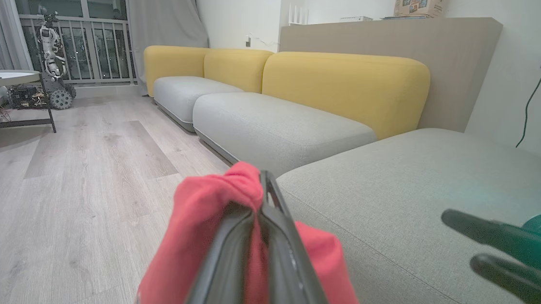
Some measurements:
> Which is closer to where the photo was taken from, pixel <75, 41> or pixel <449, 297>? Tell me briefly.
Pixel <449, 297> is closer to the camera.
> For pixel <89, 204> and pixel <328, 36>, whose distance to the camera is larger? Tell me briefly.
Pixel <328, 36>.
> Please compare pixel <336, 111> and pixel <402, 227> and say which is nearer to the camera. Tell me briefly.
Pixel <402, 227> is in front.
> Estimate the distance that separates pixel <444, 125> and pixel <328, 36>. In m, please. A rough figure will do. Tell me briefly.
roughly 1.0 m
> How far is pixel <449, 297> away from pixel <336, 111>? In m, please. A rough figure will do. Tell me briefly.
Best guess: 1.2 m.
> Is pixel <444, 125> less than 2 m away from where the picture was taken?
Yes.
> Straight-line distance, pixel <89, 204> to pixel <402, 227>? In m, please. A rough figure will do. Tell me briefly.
That's roughly 1.2 m.
